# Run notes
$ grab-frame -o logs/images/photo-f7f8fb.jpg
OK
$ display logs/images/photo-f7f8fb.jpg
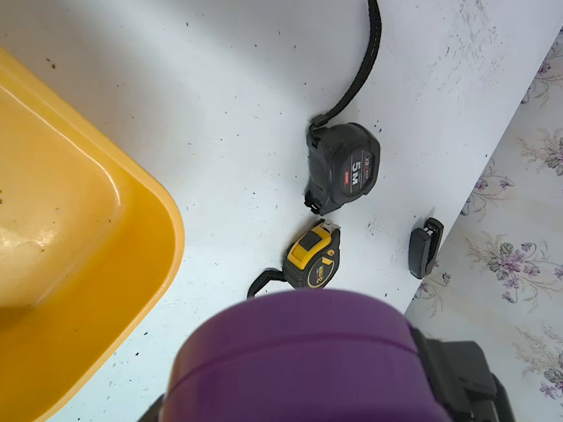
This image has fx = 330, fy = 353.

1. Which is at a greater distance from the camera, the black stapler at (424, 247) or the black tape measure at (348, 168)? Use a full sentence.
Of the two, the black stapler at (424, 247) and the black tape measure at (348, 168), the farther is the black stapler.
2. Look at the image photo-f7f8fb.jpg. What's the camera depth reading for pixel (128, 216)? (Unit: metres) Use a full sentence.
The camera's distance to pixel (128, 216) comes out to 0.225 m.
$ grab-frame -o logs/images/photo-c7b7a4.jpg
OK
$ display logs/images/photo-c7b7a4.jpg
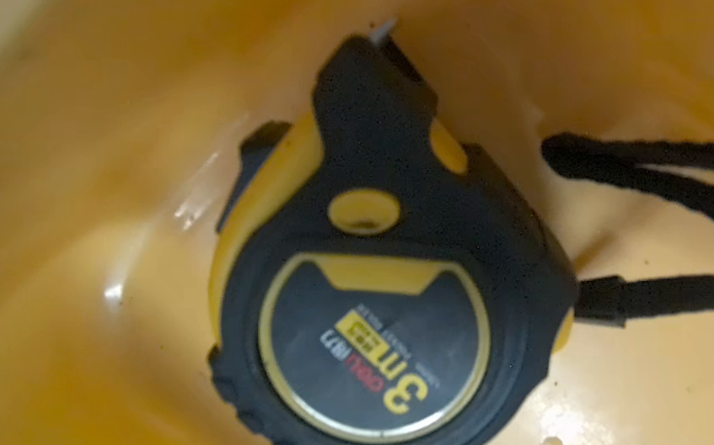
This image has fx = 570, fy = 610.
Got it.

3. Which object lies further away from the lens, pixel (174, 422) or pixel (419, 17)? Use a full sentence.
Looking at pixel (174, 422) and pixel (419, 17), the one further back is pixel (174, 422).
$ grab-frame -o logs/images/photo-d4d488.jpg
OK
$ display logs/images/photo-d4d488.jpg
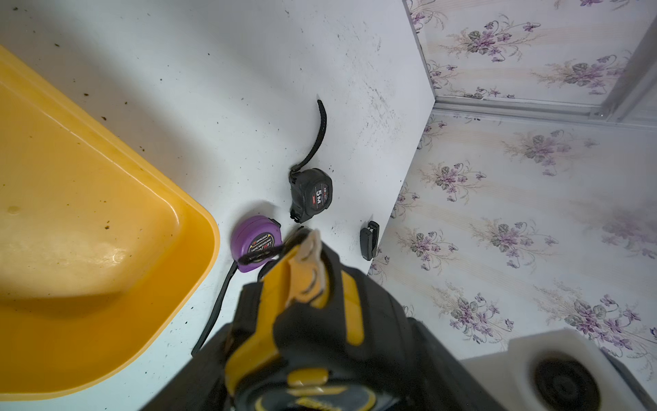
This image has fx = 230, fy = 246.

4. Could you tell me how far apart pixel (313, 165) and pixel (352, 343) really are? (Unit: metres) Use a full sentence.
Pixel (313, 165) and pixel (352, 343) sit about 0.344 m from each other.
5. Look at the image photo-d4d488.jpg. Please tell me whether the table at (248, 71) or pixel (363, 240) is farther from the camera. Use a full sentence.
Measured from the camera, the farther of the table at (248, 71) and pixel (363, 240) is pixel (363, 240).
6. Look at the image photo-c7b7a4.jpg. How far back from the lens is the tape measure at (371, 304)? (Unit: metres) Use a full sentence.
Measured from the camera, the tape measure at (371, 304) is 0.099 m away.
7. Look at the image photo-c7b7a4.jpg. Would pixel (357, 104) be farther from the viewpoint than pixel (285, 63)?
No.
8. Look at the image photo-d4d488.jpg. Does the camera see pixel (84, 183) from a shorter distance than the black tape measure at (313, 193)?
Yes.
